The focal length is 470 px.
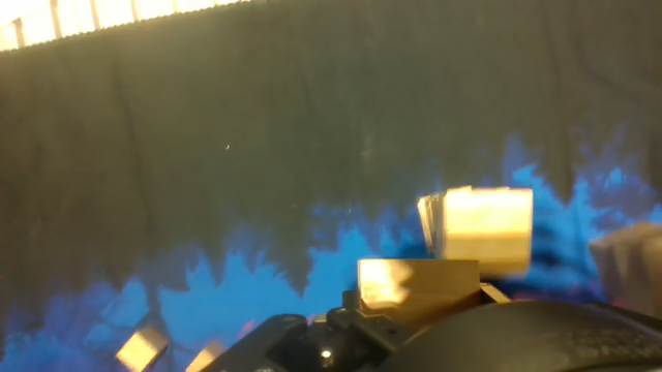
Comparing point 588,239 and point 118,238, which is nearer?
point 588,239

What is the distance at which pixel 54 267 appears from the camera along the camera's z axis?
1.677 ft

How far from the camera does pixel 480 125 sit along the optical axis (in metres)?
0.477

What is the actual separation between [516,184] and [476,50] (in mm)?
142

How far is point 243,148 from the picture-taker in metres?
0.495

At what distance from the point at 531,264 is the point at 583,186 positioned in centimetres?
9.3

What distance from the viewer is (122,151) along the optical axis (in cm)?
50.5

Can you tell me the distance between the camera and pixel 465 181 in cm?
47.8

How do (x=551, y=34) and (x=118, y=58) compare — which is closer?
(x=551, y=34)

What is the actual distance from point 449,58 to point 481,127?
0.256 ft

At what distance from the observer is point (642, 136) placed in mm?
464

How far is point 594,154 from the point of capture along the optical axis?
1.535ft

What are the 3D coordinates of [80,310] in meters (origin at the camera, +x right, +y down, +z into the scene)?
(-0.279, 0.133, 0.509)

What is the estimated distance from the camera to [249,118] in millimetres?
495

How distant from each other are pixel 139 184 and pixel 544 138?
42.5 centimetres

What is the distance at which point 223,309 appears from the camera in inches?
19.57

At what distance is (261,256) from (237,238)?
32 millimetres

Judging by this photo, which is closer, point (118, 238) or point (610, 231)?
point (610, 231)

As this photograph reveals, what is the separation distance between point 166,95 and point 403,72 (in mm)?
253

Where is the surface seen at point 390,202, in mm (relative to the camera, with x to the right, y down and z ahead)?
(55, 15, 484)

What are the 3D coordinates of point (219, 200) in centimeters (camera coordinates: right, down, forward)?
(-12.5, 1.4, 49.7)
